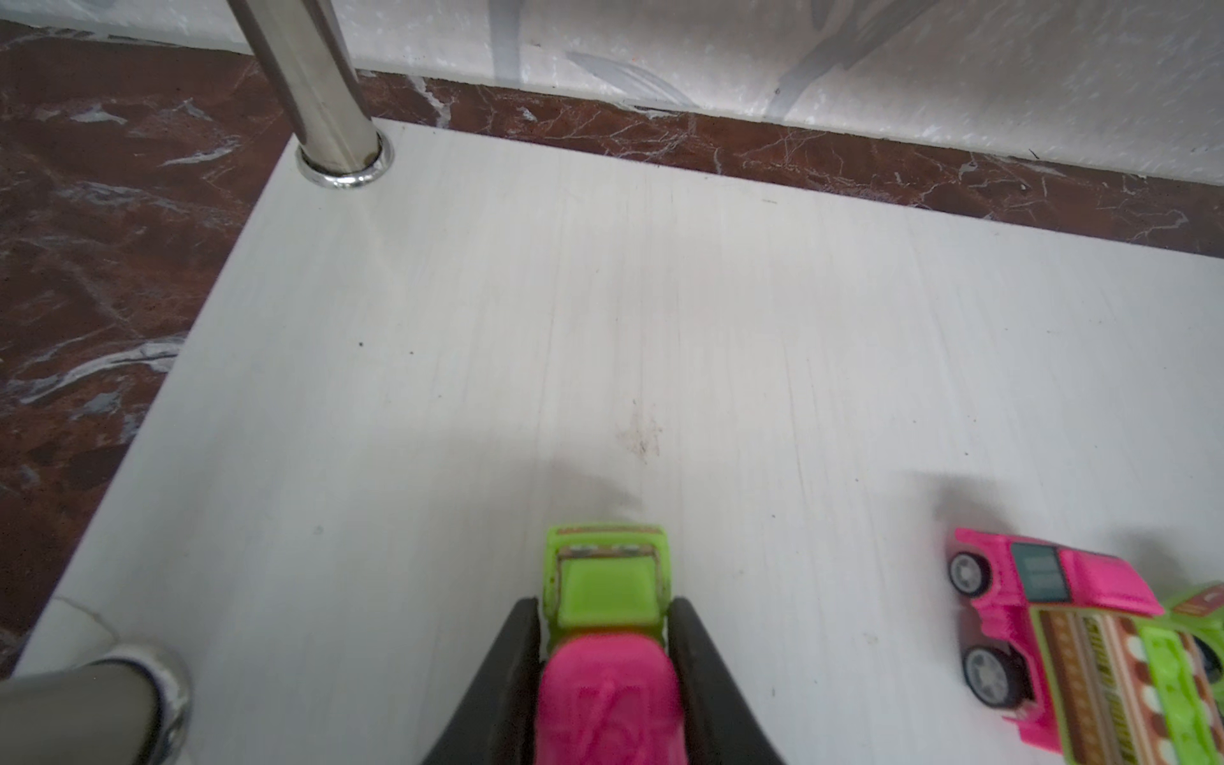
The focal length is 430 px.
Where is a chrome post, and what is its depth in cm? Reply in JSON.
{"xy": [291, 30], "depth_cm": 11.3}
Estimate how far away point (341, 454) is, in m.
0.114
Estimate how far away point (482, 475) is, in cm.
11.7
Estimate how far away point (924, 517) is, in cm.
13.0
